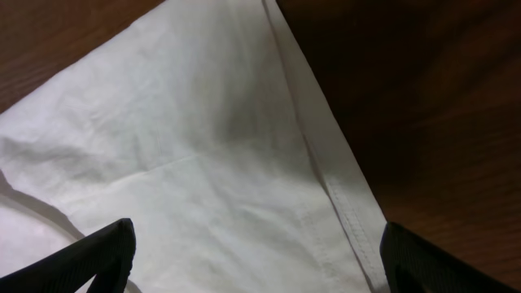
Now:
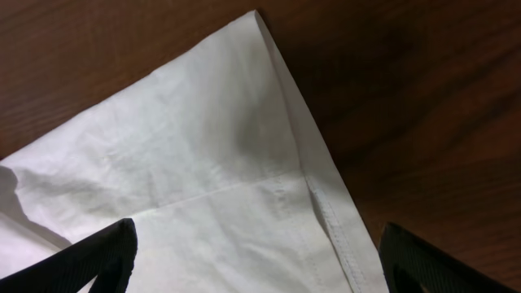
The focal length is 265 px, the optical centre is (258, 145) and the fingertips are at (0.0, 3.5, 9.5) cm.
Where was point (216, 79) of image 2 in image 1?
[202, 28]
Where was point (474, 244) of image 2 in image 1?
[483, 196]
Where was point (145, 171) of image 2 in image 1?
[131, 133]
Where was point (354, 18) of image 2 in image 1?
out of view
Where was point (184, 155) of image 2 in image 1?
[171, 115]
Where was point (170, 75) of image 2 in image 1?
[151, 26]
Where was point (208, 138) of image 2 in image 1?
[197, 96]
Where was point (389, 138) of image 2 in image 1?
[394, 86]
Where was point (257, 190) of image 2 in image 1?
[250, 147]
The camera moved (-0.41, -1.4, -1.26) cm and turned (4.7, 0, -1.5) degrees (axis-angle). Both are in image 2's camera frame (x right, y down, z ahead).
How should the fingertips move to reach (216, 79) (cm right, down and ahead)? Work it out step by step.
Same point in image 1: (202, 28)
Lens distortion: small
With the camera's turn undone = (202, 28) rotated by (-4.7, 0, 1.5) degrees = (206, 52)
Parallax in y = 52 - 79 = -27 px
Pixels from centre = 52 - 145 = -93 px
Depth = (focal length * move down - pixels from centre * move ahead) / parallax = (265 * (-1.4) - (-93) * (-1.26)) / (-27) = (-371 - 117.18) / (-27) = -488.18 / (-27) = 18.1 cm
Right of the camera = (x - centre x) * depth / focal length = (216 - 258) * 18.1 / 265 = -2.9 cm
Down from the camera = (y - centre y) * depth / focal length = (79 - 145) * 18.1 / 265 = -4.5 cm
From the fingertips = (right, down, depth) - fingertips = (-2.9, -4.5, 18.1) - (0.0, 3.5, 9.5) = (-2.9, -8.0, 8.6) cm
Would closing now pinch that exact spot? no
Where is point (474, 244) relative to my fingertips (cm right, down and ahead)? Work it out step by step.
Same point in image 1: (483, 196)
Lens distortion: small
With the camera's turn undone = (483, 196) rotated by (-4.7, 0, 1.5) degrees = (486, 225)
Parallax in y = 225 - 244 = -19 px
Pixels from centre = 225 - 145 = 80 px
Depth = (focal length * move down - pixels from centre * move ahead) / parallax = (265 * (-1.4) - 80 * (-1.26)) / (-19) = (-371 - (-100.8)) / (-19) = -270.2 / (-19) = 14.2 cm
Right of the camera: about 11.7 cm
Down from the camera: about 5.4 cm
From the fingertips = (right, down, depth) - fingertips = (11.7, 5.4, 14.2) - (0.0, 3.5, 9.5) = (11.7, 1.9, 4.7) cm
Would closing now pinch that exact spot? no
